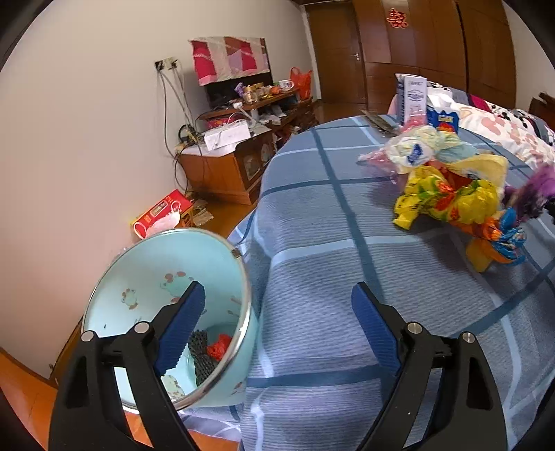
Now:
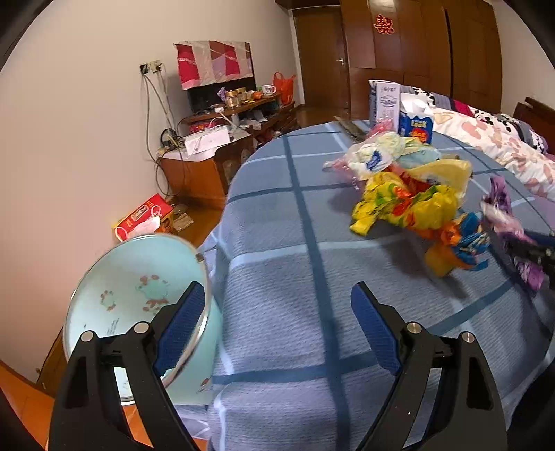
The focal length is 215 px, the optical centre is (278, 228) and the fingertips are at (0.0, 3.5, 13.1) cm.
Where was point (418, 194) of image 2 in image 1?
[461, 188]
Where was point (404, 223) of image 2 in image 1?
[448, 218]
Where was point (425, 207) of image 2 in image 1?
[470, 201]
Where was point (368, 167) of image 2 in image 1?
[409, 160]
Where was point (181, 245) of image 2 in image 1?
[213, 241]
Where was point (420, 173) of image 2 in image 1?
[461, 168]
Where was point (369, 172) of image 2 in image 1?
[410, 166]
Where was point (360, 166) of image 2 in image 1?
[401, 159]
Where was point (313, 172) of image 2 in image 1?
[347, 165]
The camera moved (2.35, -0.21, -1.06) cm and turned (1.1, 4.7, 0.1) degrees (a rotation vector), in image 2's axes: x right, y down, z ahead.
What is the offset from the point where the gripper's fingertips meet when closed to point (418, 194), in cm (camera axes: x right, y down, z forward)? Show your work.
In image 1: (461, 188)
Lens distortion: too large to triangulate
Estimated depth ≈ 15.1 cm
Right of the camera ≈ 11.9 cm
Down from the camera ≈ -2.8 cm
From the fingertips = (right, down, depth) - fingertips = (11.9, -2.8, 15.1) - (0.0, 3.5, 13.1) = (11.9, -6.3, 2.0) cm
Between the fingers? no
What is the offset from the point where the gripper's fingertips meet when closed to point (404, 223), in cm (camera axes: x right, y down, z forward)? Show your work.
In image 1: (448, 218)
Lens distortion: too large to triangulate
Estimated depth ≈ 16.3 cm
Right of the camera ≈ 11.0 cm
Down from the camera ≈ -0.4 cm
From the fingertips = (right, down, depth) - fingertips = (11.0, -0.4, 16.3) - (0.0, 3.5, 13.1) = (11.0, -3.9, 3.2) cm
Between the fingers? no
